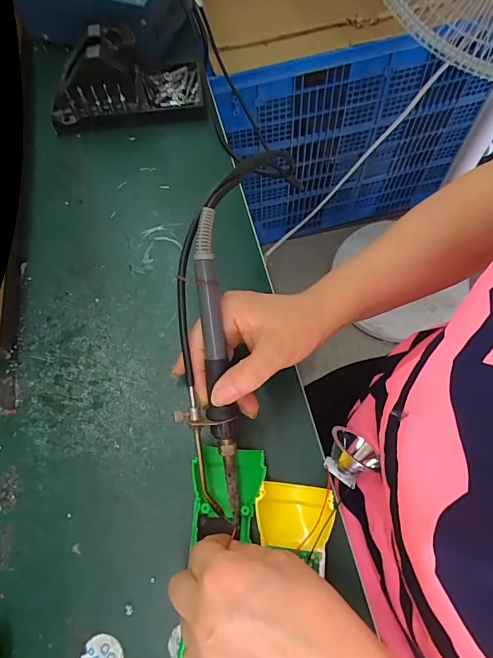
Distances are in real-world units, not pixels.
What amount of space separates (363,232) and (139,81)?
895mm

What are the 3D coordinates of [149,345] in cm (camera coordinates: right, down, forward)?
(-8.2, 1.4, 35.6)

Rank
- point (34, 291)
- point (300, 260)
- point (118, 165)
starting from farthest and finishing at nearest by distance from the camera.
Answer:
point (300, 260), point (118, 165), point (34, 291)

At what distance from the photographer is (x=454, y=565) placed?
0.596 feet

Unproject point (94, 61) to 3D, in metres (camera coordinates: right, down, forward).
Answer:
(-0.143, -0.252, 0.394)

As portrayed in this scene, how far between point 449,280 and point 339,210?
896mm

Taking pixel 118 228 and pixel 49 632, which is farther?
pixel 118 228

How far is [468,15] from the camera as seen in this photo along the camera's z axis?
45.3 centimetres

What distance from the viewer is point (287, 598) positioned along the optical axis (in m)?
0.205

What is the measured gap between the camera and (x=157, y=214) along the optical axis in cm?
40.8

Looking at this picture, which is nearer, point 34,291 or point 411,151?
point 34,291

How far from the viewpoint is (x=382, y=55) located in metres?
0.771

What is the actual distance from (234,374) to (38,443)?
179mm

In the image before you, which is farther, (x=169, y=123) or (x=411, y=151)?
(x=411, y=151)

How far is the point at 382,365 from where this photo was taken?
1.599 ft

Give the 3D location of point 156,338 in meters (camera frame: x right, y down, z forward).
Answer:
(-0.077, 0.008, 0.357)

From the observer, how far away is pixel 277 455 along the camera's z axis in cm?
32.0

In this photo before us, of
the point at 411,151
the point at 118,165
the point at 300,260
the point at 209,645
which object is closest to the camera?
the point at 209,645

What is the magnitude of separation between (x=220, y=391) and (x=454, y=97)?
0.995 meters

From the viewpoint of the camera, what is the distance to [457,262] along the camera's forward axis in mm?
330

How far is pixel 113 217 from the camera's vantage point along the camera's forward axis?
1.330 ft

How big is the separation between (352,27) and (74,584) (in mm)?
928

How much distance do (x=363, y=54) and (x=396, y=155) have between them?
33.0 centimetres
